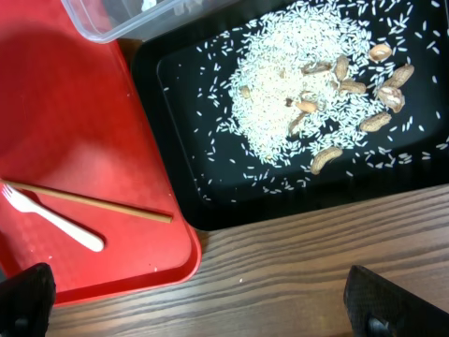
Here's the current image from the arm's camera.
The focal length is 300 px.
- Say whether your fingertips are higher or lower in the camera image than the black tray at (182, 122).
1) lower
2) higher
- 1) lower
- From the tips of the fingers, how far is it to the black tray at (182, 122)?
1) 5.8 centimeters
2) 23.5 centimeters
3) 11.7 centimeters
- 2) 23.5 centimeters
